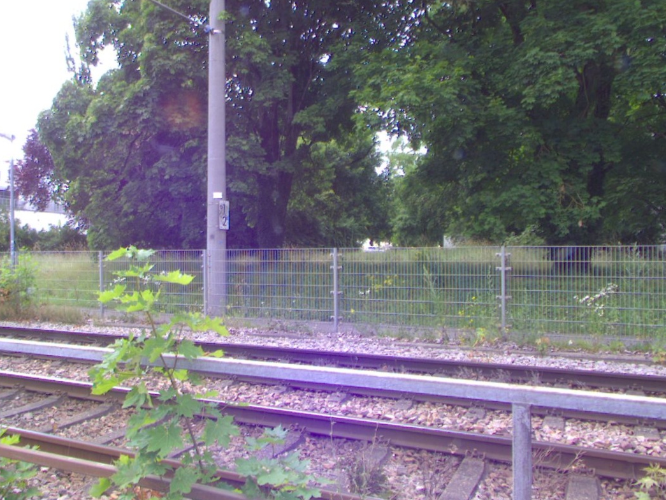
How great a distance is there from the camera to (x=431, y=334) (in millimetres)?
10060

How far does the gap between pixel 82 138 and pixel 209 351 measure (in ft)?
27.4

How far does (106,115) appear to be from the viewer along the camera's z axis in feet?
48.0

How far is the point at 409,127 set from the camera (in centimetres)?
1246

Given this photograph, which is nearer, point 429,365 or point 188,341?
point 429,365

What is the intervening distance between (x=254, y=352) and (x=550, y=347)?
411 centimetres

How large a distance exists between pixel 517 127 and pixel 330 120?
7.28 m

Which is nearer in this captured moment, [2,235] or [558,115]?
[558,115]

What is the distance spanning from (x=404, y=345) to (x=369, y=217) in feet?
146

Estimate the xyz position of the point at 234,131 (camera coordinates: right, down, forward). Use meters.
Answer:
(-2.53, -2.95, 15.92)

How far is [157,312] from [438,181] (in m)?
7.02

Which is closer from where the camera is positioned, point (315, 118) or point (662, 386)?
point (662, 386)

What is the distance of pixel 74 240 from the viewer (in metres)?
31.1

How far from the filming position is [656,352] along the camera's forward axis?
8885 millimetres

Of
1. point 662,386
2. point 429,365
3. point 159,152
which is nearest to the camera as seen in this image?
point 662,386

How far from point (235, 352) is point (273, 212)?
12368 millimetres

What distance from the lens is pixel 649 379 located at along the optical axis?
7.03 metres

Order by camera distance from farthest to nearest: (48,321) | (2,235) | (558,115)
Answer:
(2,235), (558,115), (48,321)

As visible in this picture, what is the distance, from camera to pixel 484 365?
332 inches

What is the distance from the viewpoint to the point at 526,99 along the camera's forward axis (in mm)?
12489

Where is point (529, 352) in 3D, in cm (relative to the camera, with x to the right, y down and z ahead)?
(261, 134, 912)

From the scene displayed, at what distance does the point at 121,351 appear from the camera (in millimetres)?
9129

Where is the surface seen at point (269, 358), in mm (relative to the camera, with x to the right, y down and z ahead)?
(-888, 1446, 8632)
